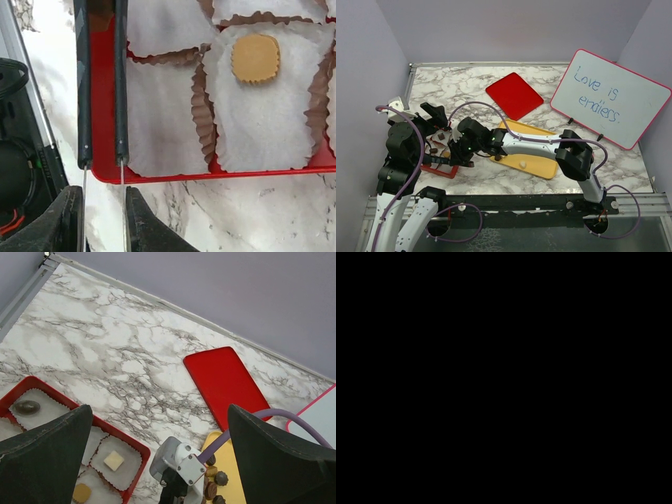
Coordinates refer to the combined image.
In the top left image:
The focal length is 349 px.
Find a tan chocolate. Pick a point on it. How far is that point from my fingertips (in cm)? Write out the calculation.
Where the fingertips would meet: at (104, 193), depth ≈ 14.9 cm
Tan chocolate: at (255, 58), depth ≈ 19.9 cm
Ahead = object depth − fingertip depth = 19.9 − 14.9 = 5.0 cm
Right of the fingertips ≈ 8.5 cm
Down from the fingertips ≈ -7.1 cm
Straight-line distance = √(ahead² + right² + down²) = √(5.0² + 8.5² + (-7.1)²) = 12.2 cm
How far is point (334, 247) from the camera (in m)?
0.198
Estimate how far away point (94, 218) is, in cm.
28.0
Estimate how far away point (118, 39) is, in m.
0.153
